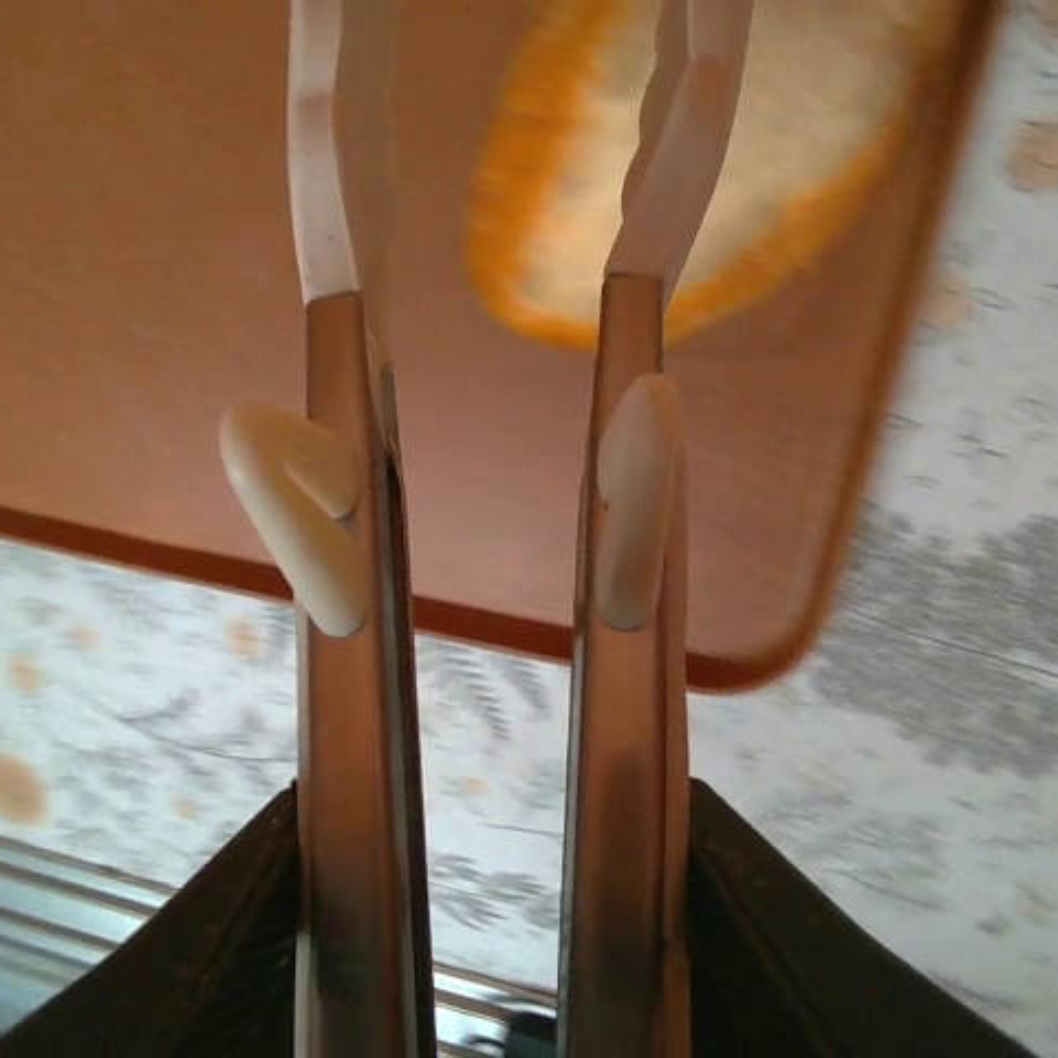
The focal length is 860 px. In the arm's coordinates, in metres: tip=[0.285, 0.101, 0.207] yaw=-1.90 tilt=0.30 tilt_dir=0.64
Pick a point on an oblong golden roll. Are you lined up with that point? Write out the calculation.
Oblong golden roll: pixel (838, 71)
Where the gripper would land: (490, 824)
Gap right in the picture: about 0.044 m
Gap up in the picture: about 0.098 m
Picture right, in the arm's axes = (cos(yaw), sin(yaw)) = (cos(-1.90), sin(-1.90)) = (-0.323, -0.946)
Picture up, in the arm's axes = (-sin(yaw), cos(yaw)) = (0.946, -0.323)
Move = gap right * picture right + gap up * picture up = 0.044 * (-0.323, -0.946) + 0.098 * (0.946, -0.323) = (0.078, -0.073) m
Goal = tip + move = (0.285, 0.101) + (0.078, -0.073) = (0.363, 0.028) m
Distance to move = sqrt(0.078^2 + (-0.073)^2) = 0.107 m
Lined up (within 0.02 m)? 0.107 >= 0.02, so no
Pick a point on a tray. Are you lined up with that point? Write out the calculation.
Tray: pixel (51, 177)
Where the gripper would land: (490, 824)
Gap right in the picture: about -0.201 m
Gap up in the picture: about 0.094 m
Picture right, in the arm's axes = (cos(yaw), sin(yaw)) = (cos(-1.90), sin(-1.90)) = (-0.323, -0.946)
Picture up, in the arm's axes = (-sin(yaw), cos(yaw)) = (0.946, -0.323)
Move = gap right * picture right + gap up * picture up = -0.201 * (-0.323, -0.946) + 0.094 * (0.946, -0.323) = (0.154, 0.160) m
Goal = tip + move = (0.285, 0.101) + (0.154, 0.160) = (0.439, 0.261) m
Distance to move = sqrt(0.154^2 + 0.160^2) = 0.222 m
Lined up (within 0.02 m)? 0.222 >= 0.02, so no
